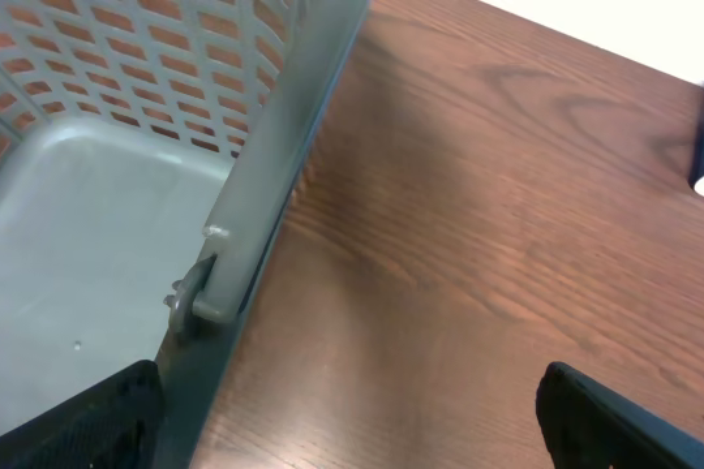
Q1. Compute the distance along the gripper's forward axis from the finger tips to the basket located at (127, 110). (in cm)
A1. Something like 27.7 cm.

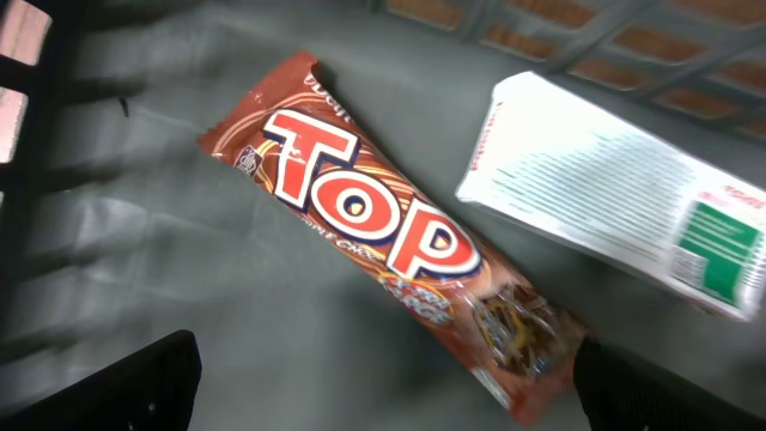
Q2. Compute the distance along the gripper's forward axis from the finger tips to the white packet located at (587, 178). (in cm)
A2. Something like 6.7 cm.

